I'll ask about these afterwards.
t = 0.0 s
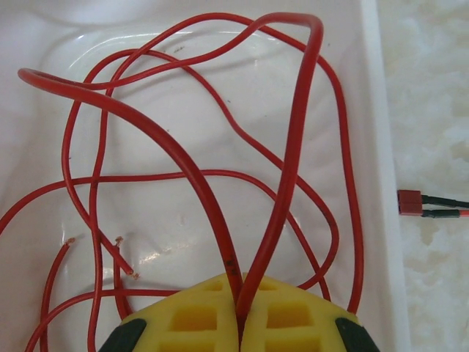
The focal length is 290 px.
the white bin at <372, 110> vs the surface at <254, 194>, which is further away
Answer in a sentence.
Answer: The surface at <254, 194> is deeper.
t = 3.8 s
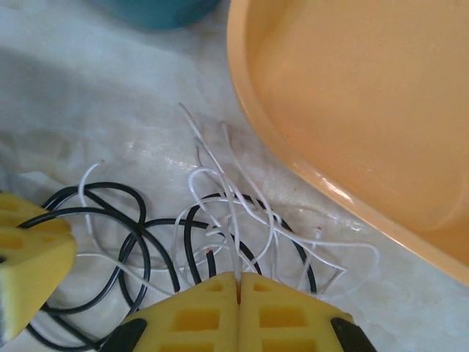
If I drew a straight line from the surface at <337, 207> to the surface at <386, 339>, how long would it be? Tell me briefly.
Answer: About 0.082 meters apart.
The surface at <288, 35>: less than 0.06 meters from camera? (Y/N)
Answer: N
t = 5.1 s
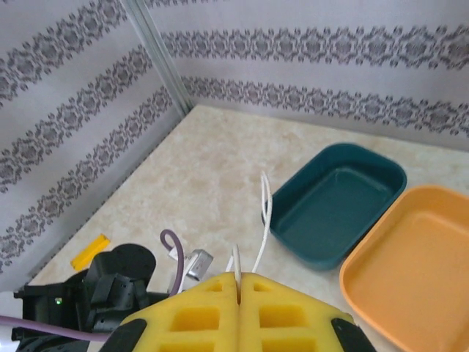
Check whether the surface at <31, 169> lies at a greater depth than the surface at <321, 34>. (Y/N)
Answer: Y
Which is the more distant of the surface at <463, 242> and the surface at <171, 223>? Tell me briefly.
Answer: The surface at <171, 223>, by depth.
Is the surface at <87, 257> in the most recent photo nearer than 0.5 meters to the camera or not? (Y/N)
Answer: N
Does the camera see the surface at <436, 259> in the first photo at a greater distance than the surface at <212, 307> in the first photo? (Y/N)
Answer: Y
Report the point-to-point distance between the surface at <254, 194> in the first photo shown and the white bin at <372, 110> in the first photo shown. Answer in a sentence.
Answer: My estimate is 0.076 meters.
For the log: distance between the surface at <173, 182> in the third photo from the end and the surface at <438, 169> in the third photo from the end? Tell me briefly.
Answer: Around 0.147 meters.
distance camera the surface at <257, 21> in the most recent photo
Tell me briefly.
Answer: Depth: 0.591 meters.
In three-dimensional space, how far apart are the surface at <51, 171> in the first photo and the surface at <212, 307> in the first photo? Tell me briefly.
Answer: Roughly 0.130 meters.
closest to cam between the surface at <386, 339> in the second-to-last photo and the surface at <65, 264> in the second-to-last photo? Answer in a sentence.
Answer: I'd say the surface at <65, 264> in the second-to-last photo.
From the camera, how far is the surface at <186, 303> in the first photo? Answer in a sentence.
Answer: I'd say 0.070 meters.
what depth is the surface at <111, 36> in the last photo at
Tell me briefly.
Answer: 0.709 meters or so.
